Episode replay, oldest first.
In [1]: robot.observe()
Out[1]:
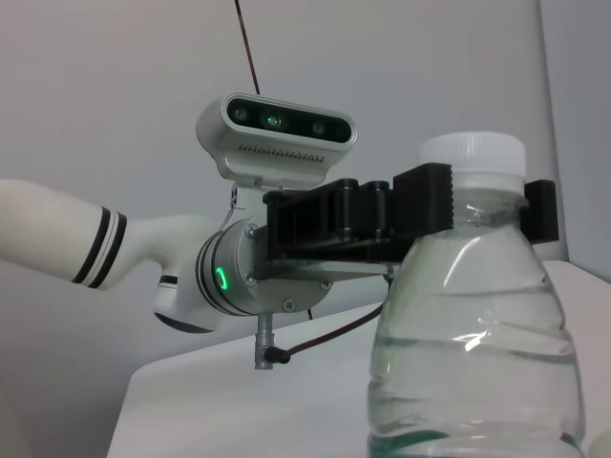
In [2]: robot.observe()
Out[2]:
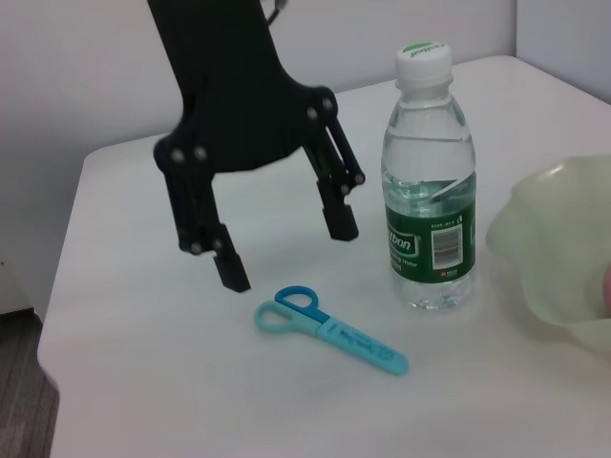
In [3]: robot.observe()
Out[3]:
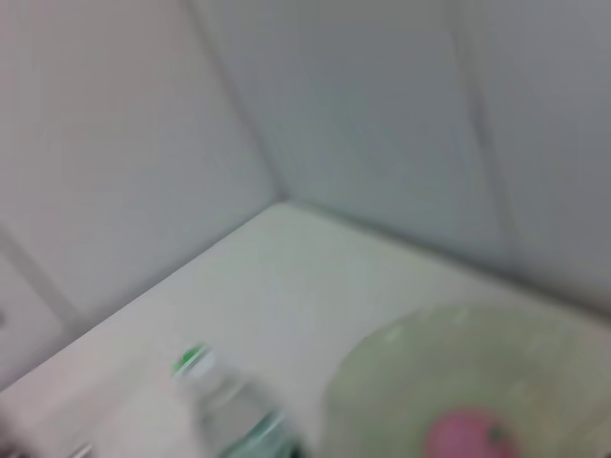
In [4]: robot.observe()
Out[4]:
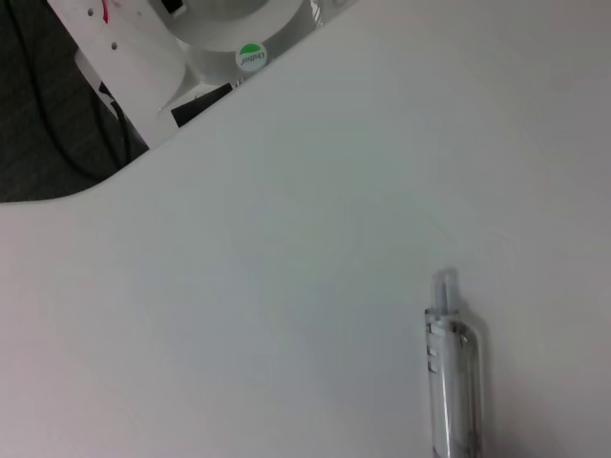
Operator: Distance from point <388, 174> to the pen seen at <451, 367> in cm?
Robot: 6.7
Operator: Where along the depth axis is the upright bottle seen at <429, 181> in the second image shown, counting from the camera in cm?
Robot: 35.3
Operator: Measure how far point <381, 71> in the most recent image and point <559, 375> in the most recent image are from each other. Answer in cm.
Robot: 11.8
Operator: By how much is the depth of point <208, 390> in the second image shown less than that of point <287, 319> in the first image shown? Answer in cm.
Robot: 41.6
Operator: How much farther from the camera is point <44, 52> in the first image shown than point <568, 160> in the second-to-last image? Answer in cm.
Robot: 20.9
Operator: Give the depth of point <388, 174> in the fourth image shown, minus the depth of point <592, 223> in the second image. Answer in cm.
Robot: -23.3
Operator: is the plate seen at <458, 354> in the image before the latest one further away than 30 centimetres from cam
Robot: Yes.
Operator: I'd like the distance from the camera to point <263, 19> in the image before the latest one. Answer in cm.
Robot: 62.2
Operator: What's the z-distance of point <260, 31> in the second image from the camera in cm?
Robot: 23.4
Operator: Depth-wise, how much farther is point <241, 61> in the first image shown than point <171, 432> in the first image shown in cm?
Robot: 10.5
